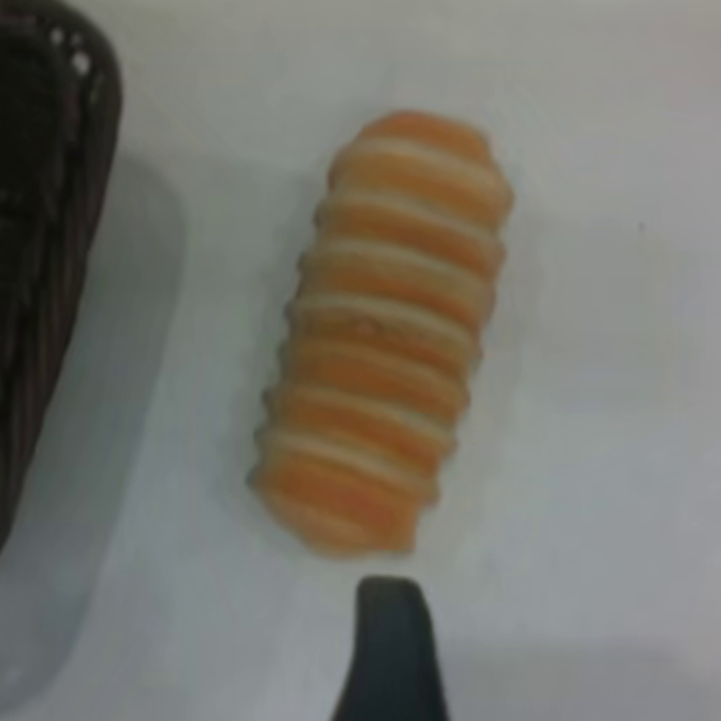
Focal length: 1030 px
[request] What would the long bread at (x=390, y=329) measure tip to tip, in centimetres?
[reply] 15.0
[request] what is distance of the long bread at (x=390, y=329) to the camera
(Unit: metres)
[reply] 0.316
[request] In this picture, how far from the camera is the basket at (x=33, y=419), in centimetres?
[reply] 26.9
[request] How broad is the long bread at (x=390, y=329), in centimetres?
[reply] 6.1
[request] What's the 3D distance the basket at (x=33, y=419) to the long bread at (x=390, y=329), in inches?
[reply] 4.5
